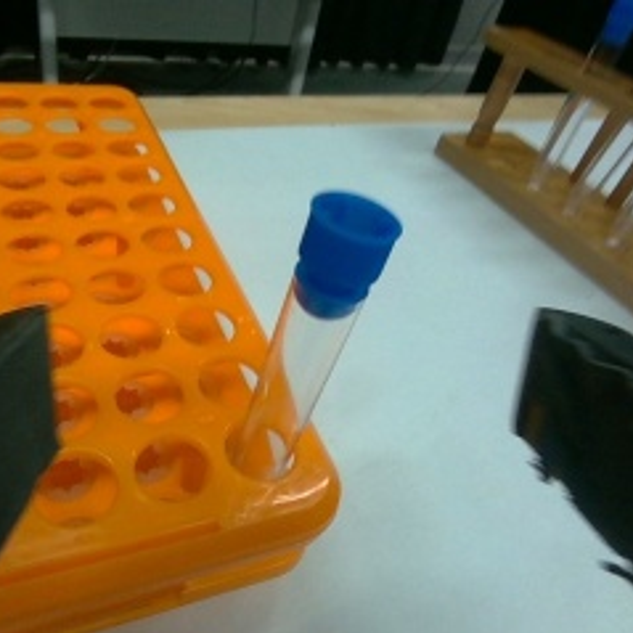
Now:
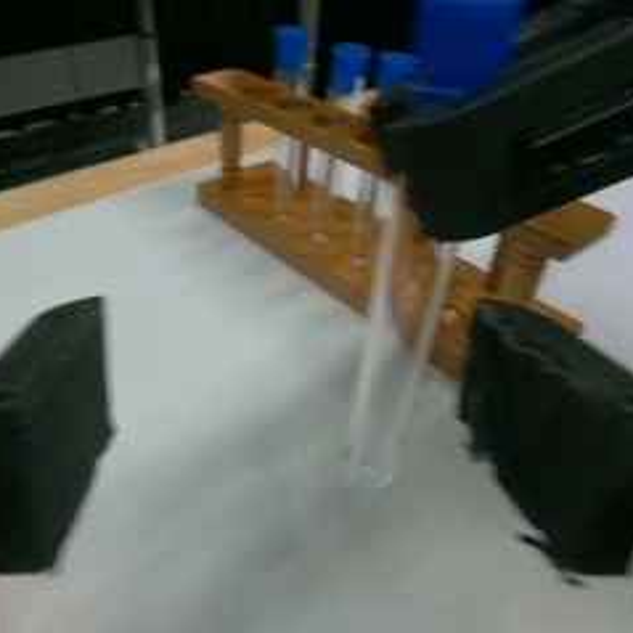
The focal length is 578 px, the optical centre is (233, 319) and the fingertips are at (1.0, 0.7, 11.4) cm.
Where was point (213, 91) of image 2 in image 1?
[503, 43]
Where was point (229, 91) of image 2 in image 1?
[522, 47]
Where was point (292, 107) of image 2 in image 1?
[597, 76]
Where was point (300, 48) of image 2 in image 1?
out of view
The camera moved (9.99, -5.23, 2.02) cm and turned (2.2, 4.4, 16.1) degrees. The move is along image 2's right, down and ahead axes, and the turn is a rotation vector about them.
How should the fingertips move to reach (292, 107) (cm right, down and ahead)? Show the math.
Same point in image 1: (597, 76)
Lens distortion: small
With the camera's turn undone = (597, 76) rotated by (-2.2, -4.4, -16.1) degrees = (460, 30)
Parallax in x = 460 - 292 = 168 px
Pixels from centre = 460 - 233 = 227 px
Depth = (focal length × move right - pixels from centre × move ahead) / parallax = (578 × 9.99 - 227 × 2.02) / 168 = (5774.22 - 458.54) / 168 = 5315.68 / 168 = 31.6 cm
Right of the camera = (x - centre x) × depth / focal length = (292 - 233) × 31.6 / 578 = 3.2 cm
Down from the camera = (y - centre y) × depth / focal length = (107 - 319) × 31.6 / 578 = -11.6 cm
From the fingertips = (right, down, depth) - fingertips = (3.2, -11.6, 31.6) - (1.0, 0.7, 11.4) = (2.2, -12.3, 20.2) cm
Between the fingers? no
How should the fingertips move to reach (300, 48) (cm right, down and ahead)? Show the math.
Same point in image 1: out of view, so can't triangulate
Depth by eye ≈ 29.3 cm
Right of the camera = (x - centre x) × depth / focal length = (300 - 233) × 29.3 / 578 = 3.4 cm
Down from the camera = (y - centre y) × depth / focal length = (48 - 319) × 29.3 / 578 = -13.7 cm
From the fingertips = (right, down, depth) - fingertips = (3.4, -13.7, 29.3) - (1.0, 0.7, 11.4) = (2.4, -14.4, 17.9) cm
Between the fingers? no
